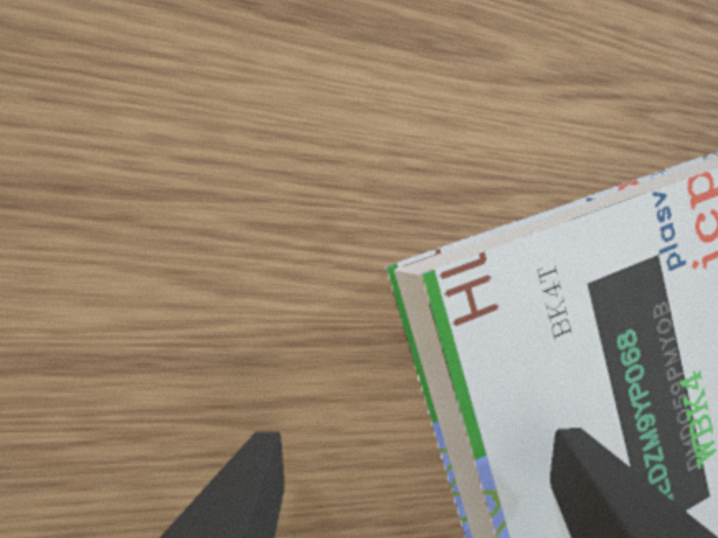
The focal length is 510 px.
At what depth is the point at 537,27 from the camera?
148 millimetres

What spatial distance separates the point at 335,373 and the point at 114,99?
0.283ft

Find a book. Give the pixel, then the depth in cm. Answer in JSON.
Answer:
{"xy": [624, 355], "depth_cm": 13.2}

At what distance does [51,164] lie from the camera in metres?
0.12

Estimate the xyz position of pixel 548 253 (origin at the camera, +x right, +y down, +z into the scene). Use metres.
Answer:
(0.047, -0.004, 0.124)

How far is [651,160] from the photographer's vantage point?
163mm

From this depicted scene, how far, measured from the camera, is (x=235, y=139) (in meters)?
0.13

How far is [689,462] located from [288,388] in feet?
0.38

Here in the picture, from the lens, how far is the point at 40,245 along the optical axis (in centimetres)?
11.8

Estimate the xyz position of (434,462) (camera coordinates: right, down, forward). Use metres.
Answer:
(0.022, 0.056, 0.149)

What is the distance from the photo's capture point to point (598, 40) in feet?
0.51

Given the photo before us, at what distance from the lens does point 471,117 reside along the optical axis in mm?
144

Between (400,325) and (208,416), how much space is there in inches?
2.17

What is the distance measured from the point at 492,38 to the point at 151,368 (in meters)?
0.13

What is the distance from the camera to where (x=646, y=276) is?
5.22 inches
